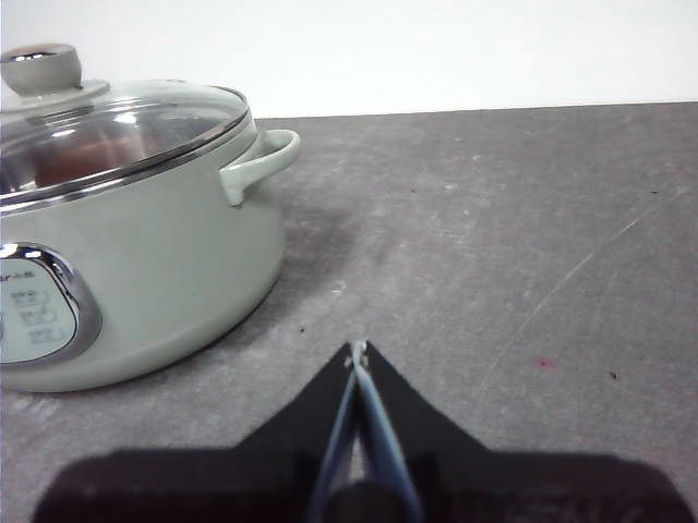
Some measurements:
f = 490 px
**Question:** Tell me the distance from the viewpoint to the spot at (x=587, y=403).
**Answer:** Looking through the camera, the spot at (x=587, y=403) is about 26.7 cm away.

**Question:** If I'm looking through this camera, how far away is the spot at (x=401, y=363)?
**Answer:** The spot at (x=401, y=363) lies at roughly 30.9 cm from the camera.

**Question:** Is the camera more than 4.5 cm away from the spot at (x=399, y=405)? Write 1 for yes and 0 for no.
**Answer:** 1

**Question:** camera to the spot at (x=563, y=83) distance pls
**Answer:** The spot at (x=563, y=83) has a depth from the camera of 69.3 cm.

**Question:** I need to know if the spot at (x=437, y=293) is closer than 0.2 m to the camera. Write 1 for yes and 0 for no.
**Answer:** 0

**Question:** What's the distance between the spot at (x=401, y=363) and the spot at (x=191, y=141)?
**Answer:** Measured in 3D, the distance from the spot at (x=401, y=363) to the spot at (x=191, y=141) is 18.4 cm.

